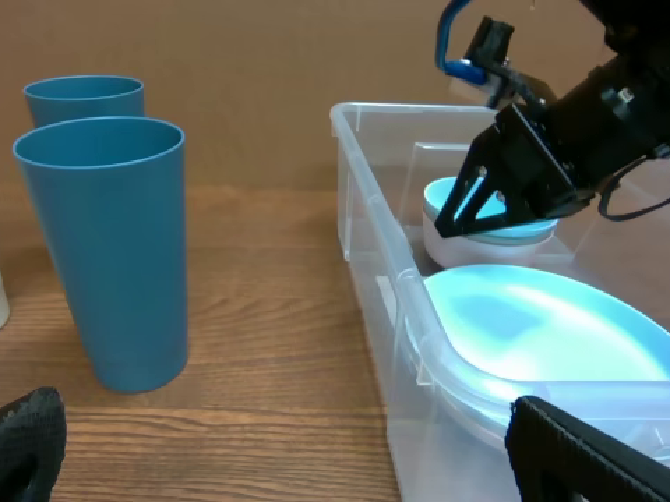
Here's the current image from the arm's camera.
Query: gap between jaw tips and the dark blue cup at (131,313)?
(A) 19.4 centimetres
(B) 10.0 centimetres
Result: A
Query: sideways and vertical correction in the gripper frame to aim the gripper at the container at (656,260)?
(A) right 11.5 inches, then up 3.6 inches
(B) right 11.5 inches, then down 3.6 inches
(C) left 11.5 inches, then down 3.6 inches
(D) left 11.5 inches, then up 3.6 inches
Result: B
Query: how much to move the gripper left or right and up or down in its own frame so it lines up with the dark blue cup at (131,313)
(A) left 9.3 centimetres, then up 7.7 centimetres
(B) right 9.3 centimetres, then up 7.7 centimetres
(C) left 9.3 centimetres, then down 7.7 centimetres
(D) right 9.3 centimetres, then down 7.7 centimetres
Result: C
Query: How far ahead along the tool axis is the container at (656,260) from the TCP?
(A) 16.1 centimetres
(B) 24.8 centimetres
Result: B
